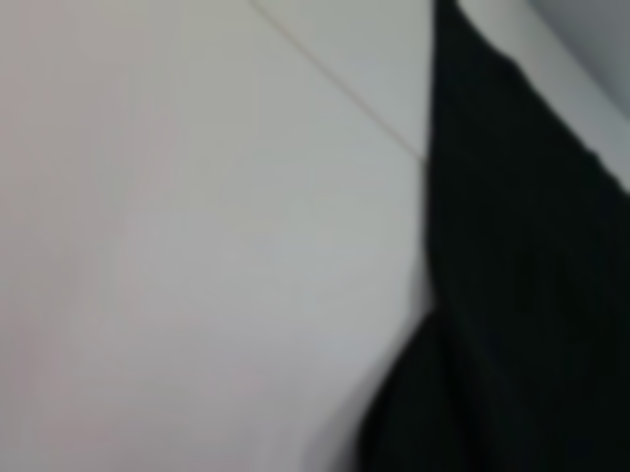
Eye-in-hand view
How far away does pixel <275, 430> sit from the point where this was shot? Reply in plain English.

Roughly 19.2 cm.

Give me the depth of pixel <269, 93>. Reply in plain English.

The depth is 28.7 cm.

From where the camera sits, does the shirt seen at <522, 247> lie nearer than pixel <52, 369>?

no

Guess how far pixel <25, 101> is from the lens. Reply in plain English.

Around 18.9 cm.

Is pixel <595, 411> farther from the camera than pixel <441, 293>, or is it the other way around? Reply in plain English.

I'd go with pixel <595, 411>.

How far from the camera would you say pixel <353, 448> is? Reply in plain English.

About 21.2 cm.

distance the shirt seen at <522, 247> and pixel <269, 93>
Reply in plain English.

Straight line: 20.7 cm.

